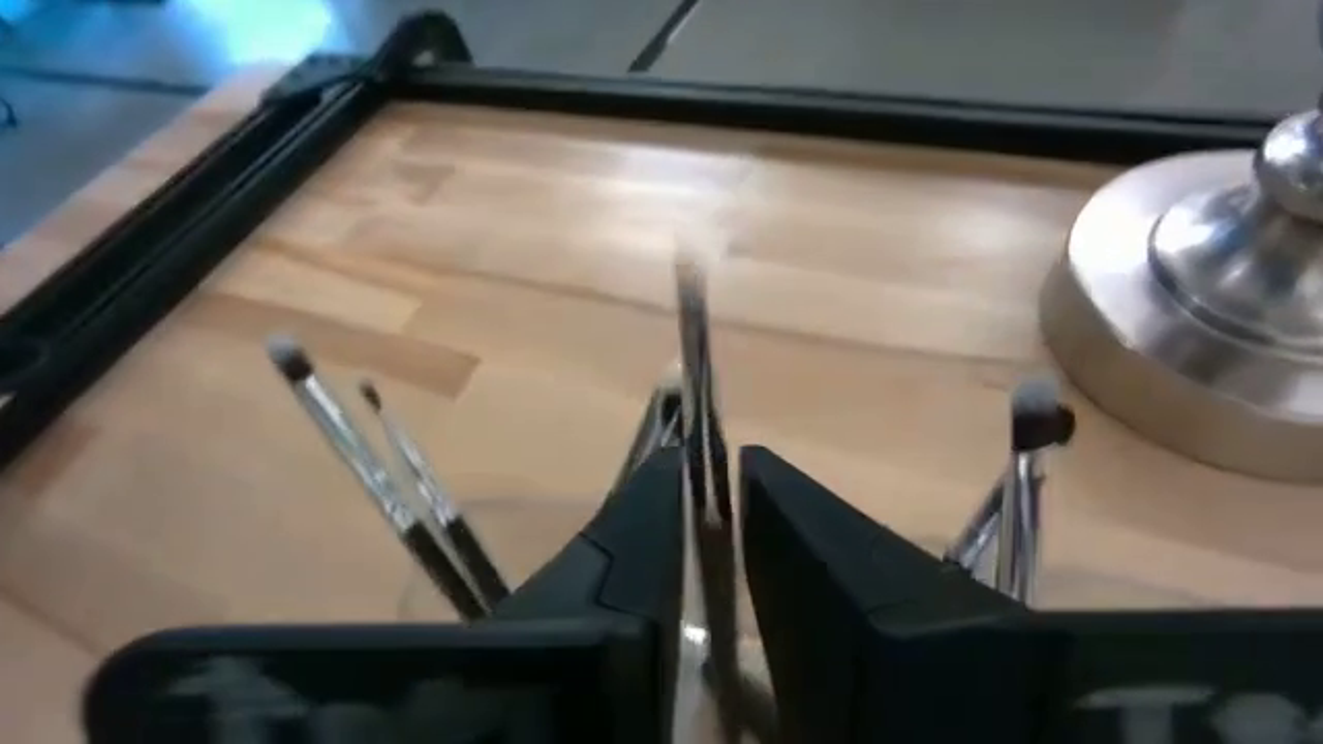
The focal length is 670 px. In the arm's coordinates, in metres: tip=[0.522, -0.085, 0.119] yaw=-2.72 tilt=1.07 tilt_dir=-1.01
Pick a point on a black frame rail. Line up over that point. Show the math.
Black frame rail: at (85, 317)
Spot straight below the gripper: (791, 683)
Offset right in the image ≈ -0.347 m
Offset up in the image ≈ 0.191 m
Image right, in the arm's axes = (cos(yaw), sin(yaw)) = (cos(-2.72), sin(-2.72)) = (-0.912, -0.409)
Image up, in the arm's axes = (-sin(yaw), cos(yaw)) = (0.409, -0.912)
Move = offset right × image right + offset up × image up = -0.347 × (-0.912, -0.409) + 0.191 × (0.409, -0.912) = (0.395, -0.032) m
Target = tip + move = (0.522, -0.085) + (0.395, -0.032) = (0.917, -0.117) m
Distance to move = √(0.395² + (-0.032)²) = 0.396 m
Lined up already (within 0.02 m)? 0.396 ≥ 0.02, so no
